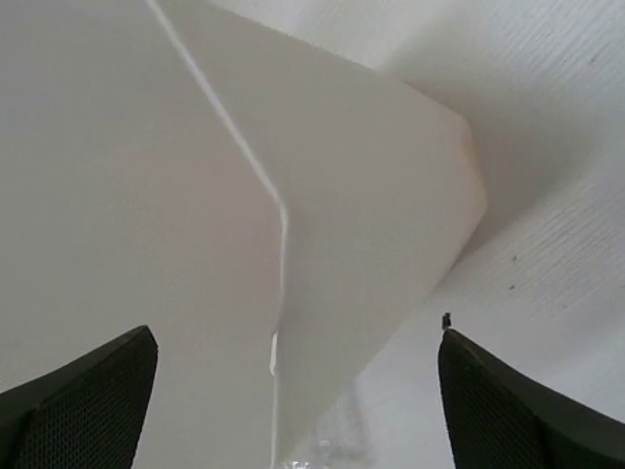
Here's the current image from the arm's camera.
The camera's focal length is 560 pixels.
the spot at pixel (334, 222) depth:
7.3 inches.
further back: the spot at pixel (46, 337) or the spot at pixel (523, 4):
The spot at pixel (523, 4).
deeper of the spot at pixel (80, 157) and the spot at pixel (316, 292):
The spot at pixel (80, 157).
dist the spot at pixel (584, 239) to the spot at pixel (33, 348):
13.7 inches.
